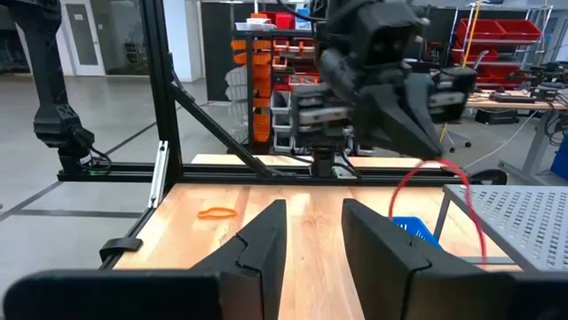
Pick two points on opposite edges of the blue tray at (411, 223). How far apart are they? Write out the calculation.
Actual size: about 6.7 cm
Opposite edges: (401, 217), (438, 241)
Size in the image = sqrt((438 - 401)^2 + (241 - 217)^2) = 44 px
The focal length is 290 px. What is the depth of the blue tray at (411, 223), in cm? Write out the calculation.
Depth = focal length * actual size / size in the image = 290 * 6.7 / 44 = 44.2 cm
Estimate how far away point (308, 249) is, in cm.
48.9
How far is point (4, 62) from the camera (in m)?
5.06
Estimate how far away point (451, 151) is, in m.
3.15
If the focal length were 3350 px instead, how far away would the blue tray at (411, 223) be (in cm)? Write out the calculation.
Depth = focal length * actual size / size in the image = 3350 * 6.7 / 44 = 510.1 cm
